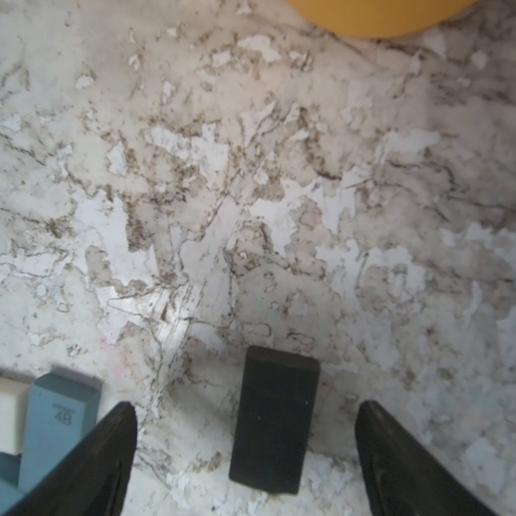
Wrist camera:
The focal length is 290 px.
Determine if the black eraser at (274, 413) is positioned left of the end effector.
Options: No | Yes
No
